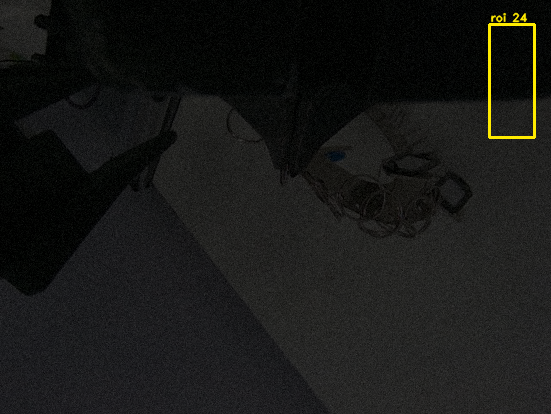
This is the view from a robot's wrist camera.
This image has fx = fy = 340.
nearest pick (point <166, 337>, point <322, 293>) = point <322, 293>
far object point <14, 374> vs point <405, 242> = point <14, 374>
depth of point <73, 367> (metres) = 0.44
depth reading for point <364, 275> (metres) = 0.38
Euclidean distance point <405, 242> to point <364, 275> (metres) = 0.07
